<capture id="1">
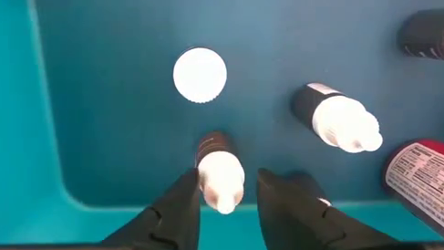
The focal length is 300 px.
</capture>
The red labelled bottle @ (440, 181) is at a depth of 12cm.
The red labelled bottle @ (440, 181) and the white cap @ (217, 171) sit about 9cm from each other.
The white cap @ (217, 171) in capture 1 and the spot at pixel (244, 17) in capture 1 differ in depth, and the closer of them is the white cap @ (217, 171) in capture 1.
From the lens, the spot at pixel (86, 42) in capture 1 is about 13cm away.
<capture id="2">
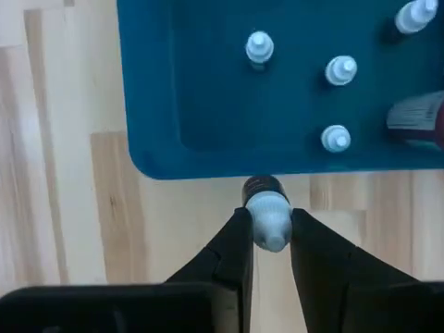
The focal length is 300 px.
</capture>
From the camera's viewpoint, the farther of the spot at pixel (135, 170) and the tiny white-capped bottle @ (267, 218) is the spot at pixel (135, 170).
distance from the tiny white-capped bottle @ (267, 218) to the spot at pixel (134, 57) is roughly 14cm
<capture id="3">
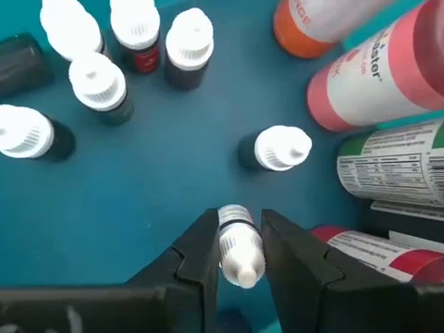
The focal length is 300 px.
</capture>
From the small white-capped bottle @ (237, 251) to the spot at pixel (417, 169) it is 7cm.
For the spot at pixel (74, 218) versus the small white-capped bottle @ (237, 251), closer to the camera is the small white-capped bottle @ (237, 251).
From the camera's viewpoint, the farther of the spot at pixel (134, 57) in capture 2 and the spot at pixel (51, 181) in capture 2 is the spot at pixel (51, 181) in capture 2.
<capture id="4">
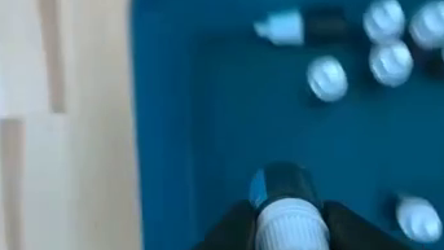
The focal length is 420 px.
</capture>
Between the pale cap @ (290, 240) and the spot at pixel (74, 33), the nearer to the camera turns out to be the pale cap @ (290, 240).
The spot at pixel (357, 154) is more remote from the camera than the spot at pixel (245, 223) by 15cm.
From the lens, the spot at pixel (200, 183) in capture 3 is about 15cm away.
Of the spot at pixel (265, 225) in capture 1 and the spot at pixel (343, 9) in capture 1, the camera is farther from the spot at pixel (343, 9) in capture 1.
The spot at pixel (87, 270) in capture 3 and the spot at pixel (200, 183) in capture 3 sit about 7cm from each other.
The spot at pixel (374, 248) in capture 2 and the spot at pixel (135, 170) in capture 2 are 20cm apart.
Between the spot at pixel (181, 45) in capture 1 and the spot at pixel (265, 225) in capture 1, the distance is 8cm.
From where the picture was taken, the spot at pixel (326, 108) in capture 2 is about 23cm away.
